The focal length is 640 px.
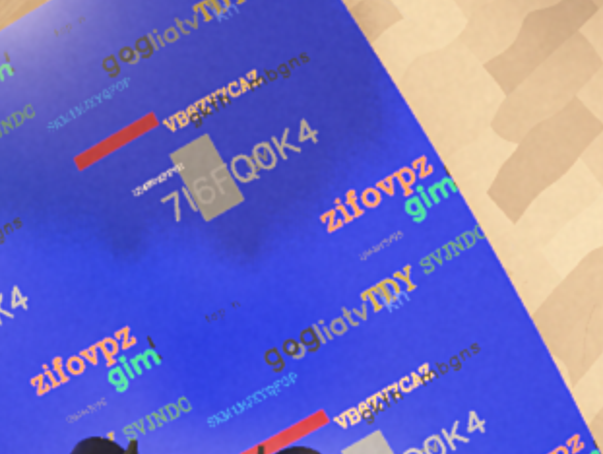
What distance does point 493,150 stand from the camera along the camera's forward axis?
180mm

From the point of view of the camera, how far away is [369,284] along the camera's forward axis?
14.9 centimetres

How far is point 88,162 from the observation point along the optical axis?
0.15 metres

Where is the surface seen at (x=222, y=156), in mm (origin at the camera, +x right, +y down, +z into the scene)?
(-19, -17, 149)

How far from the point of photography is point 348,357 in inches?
5.81

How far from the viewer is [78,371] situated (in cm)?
14.5

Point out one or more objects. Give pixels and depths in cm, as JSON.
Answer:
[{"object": "book", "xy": [225, 288], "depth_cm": 14.8}]

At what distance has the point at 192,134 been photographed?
149 mm

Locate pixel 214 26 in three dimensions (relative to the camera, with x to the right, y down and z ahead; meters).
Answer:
(-0.021, -0.049, 0.151)

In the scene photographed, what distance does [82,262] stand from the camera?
147mm

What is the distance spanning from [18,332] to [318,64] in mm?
98

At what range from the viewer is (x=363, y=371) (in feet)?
0.48
